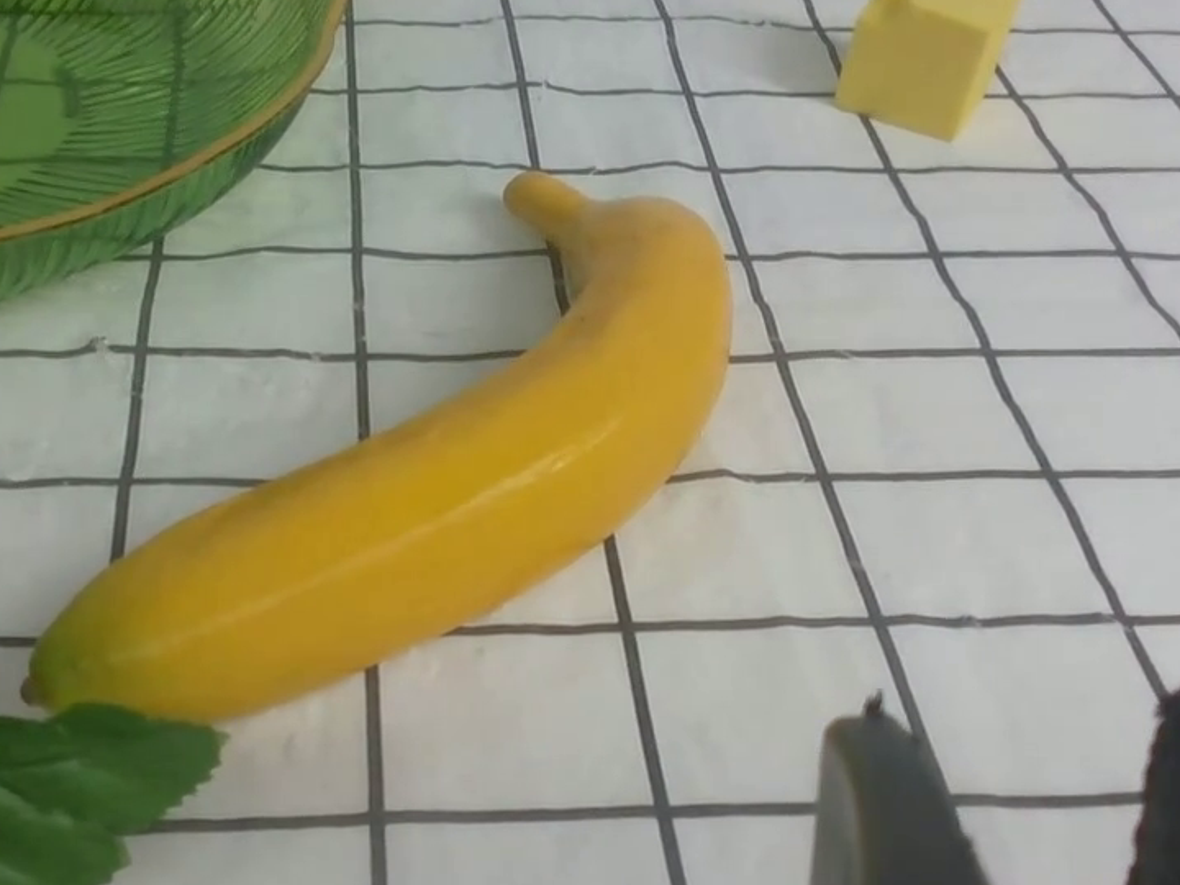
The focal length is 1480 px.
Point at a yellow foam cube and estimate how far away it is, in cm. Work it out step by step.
Position in the image: (941, 9)
Opposite edges: (857, 21), (997, 65)
Apparent span = sqrt((997 - 857)^2 + (65 - 21)^2) = 147 px
Real span ≈ 3.9 cm
Distance = focal length * real span / apparent span = 1480 * 3.9 / 147 = 39.3 cm
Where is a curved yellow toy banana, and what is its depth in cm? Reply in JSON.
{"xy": [374, 549], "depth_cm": 24.8}
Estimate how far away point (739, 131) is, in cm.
41.5
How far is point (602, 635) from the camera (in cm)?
28.0
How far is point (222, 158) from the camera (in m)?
0.342
